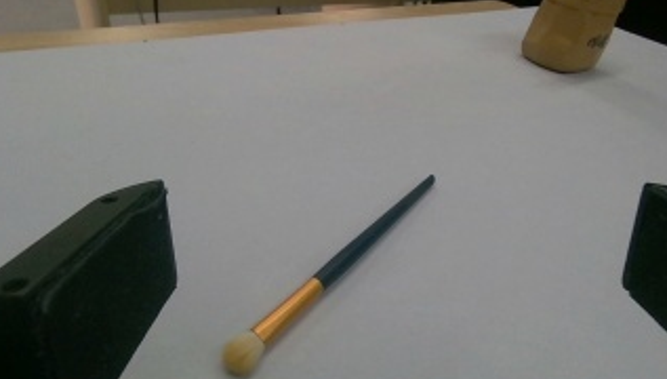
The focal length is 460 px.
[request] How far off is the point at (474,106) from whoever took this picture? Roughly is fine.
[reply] The camera is 36 cm from the point at (474,106).
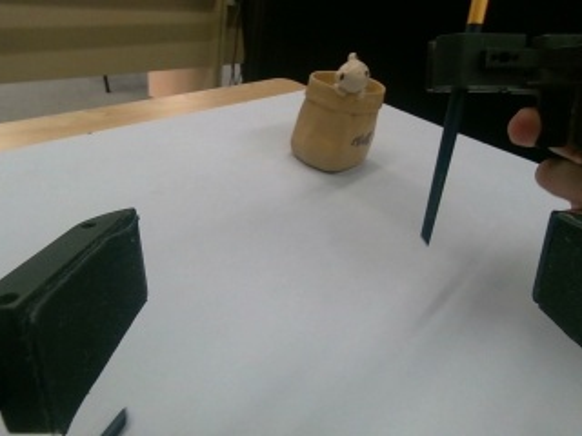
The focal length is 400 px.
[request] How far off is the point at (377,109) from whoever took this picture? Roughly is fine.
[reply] The camera is 37 cm from the point at (377,109).
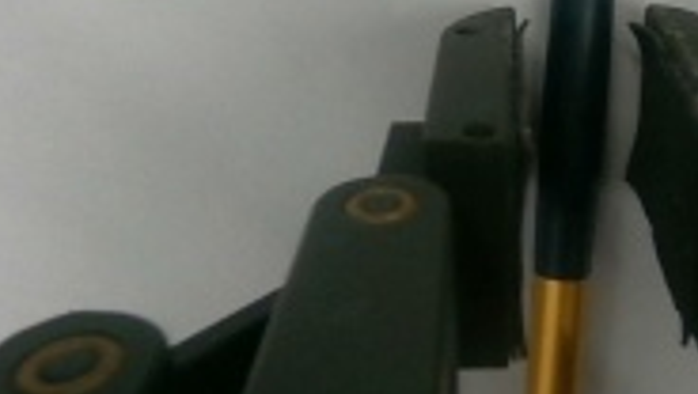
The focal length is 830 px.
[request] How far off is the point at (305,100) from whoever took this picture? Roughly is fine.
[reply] The camera is 11 cm from the point at (305,100).
